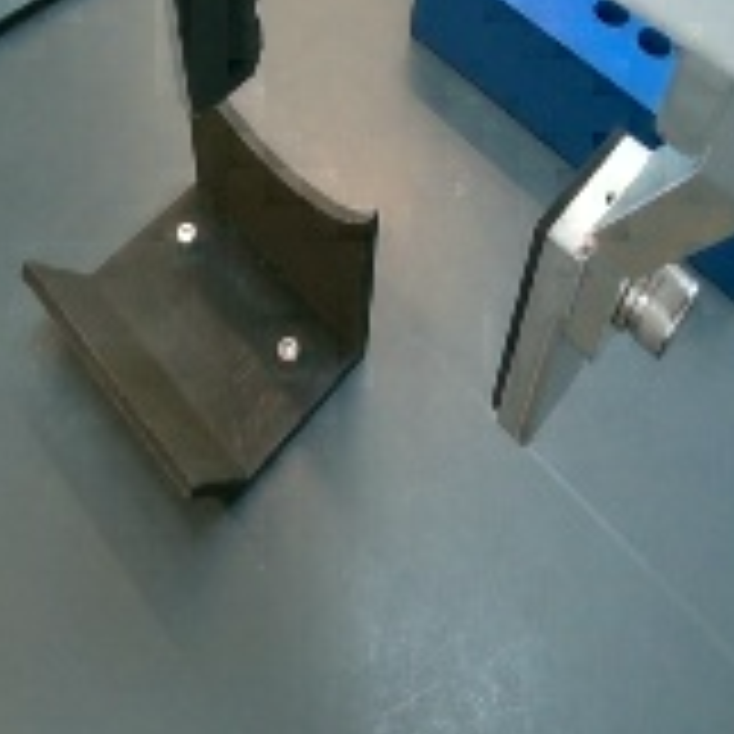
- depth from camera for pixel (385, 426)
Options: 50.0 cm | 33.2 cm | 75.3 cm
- 33.2 cm
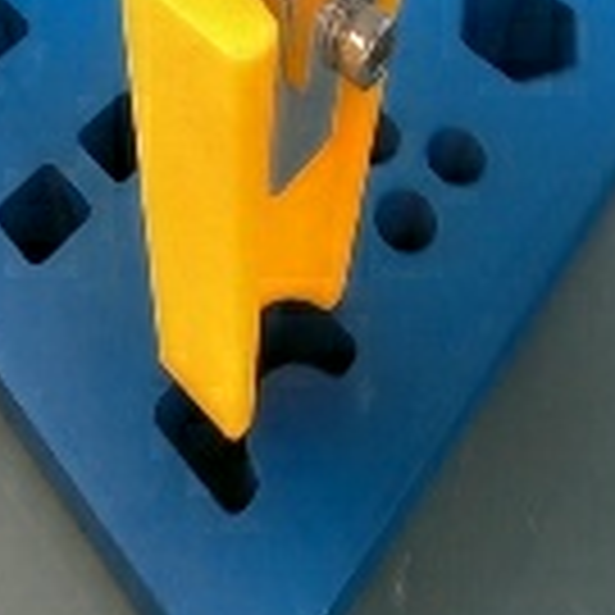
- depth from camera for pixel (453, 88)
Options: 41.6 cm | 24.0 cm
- 24.0 cm
